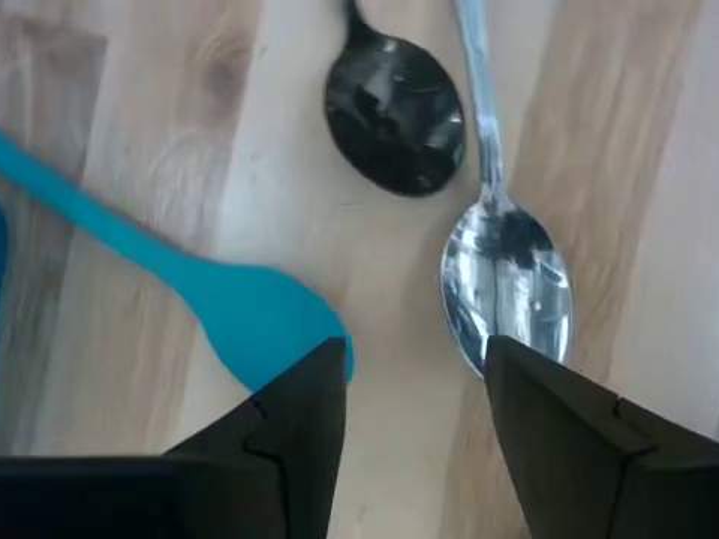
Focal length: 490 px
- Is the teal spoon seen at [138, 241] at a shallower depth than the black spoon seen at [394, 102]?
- no
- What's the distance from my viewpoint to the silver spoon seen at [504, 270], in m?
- That's 0.136 meters.
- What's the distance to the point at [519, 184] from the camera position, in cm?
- About 15.3 centimeters from the camera.
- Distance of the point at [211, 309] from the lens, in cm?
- About 15.0 centimeters from the camera.
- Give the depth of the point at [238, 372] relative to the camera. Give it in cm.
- Close to 15.3 centimeters.
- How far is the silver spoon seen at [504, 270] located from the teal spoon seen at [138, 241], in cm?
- approx 10.9 centimeters
